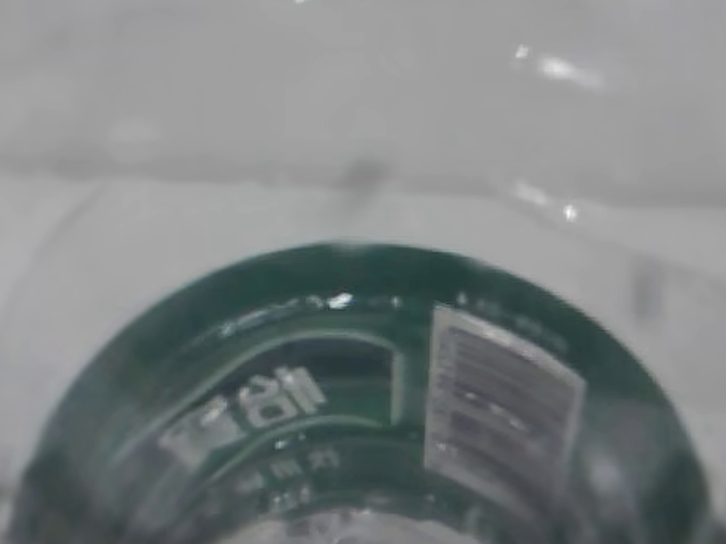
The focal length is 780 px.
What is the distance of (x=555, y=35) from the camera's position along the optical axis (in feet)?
1.277

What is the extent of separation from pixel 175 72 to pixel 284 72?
0.056 meters

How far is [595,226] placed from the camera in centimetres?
39.2

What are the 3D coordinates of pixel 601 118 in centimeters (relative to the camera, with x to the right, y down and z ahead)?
(12.6, -8.1, 41.5)

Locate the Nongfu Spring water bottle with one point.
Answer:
(357,454)

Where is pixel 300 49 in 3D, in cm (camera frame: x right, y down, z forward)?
(-3.1, -11.2, 39.3)

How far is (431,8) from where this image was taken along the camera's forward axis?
38.2 centimetres

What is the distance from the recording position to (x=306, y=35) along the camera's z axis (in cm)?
38.9

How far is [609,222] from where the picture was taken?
1.293ft

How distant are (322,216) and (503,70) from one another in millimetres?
119

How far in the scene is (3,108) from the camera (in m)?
0.410

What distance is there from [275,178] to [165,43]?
8.7 cm

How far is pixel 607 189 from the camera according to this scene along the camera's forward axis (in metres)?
0.427

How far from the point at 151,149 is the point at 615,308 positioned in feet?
0.834

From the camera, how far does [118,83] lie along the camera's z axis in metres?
0.403
